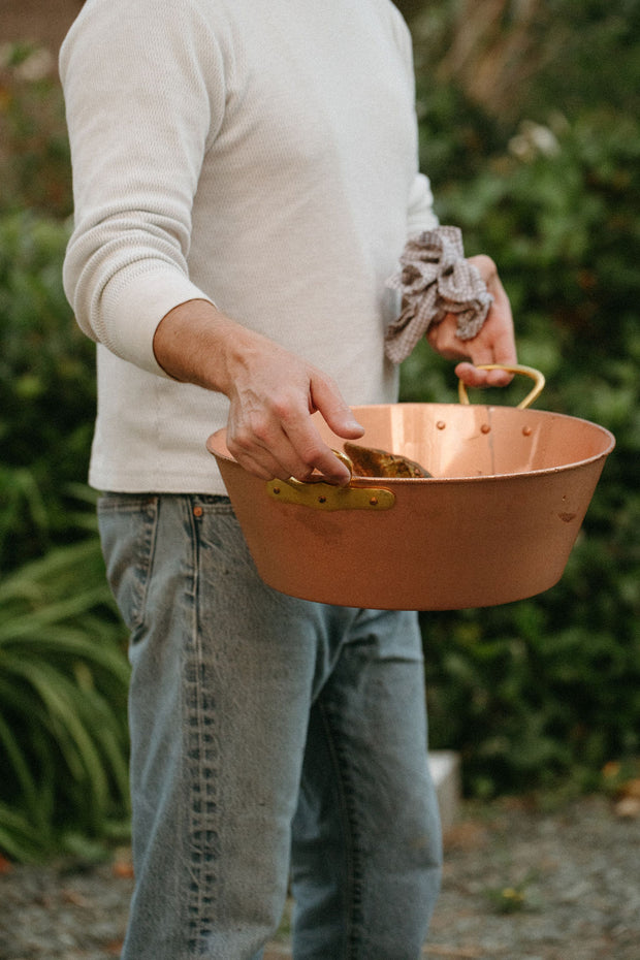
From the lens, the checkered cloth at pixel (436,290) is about 1.61 m away.
